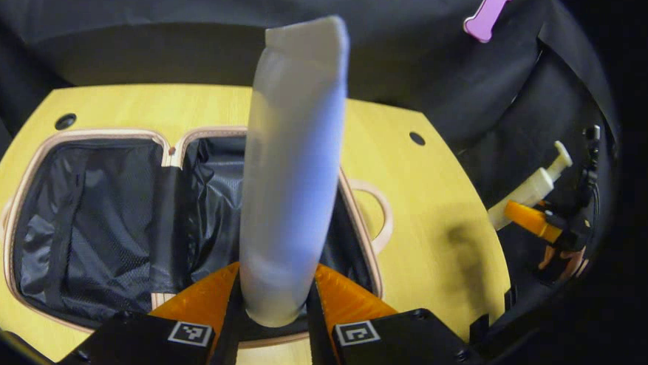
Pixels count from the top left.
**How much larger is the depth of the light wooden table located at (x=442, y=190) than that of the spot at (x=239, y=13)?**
The light wooden table located at (x=442, y=190) is more remote from the camera than the spot at (x=239, y=13) by 0.213 metres.

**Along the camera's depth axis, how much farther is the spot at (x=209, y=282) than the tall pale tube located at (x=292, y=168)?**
Along the optical axis, the spot at (x=209, y=282) is offset behind the tall pale tube located at (x=292, y=168) by 0.033 metres.

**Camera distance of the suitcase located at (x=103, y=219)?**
From the lens, the suitcase located at (x=103, y=219) is about 0.163 metres away.

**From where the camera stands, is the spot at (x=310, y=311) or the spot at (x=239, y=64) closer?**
Between the spot at (x=310, y=311) and the spot at (x=239, y=64), the one closer to the camera is the spot at (x=310, y=311).

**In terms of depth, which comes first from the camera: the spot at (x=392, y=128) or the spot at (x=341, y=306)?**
For the spot at (x=392, y=128) versus the spot at (x=341, y=306), closer to the camera is the spot at (x=341, y=306).

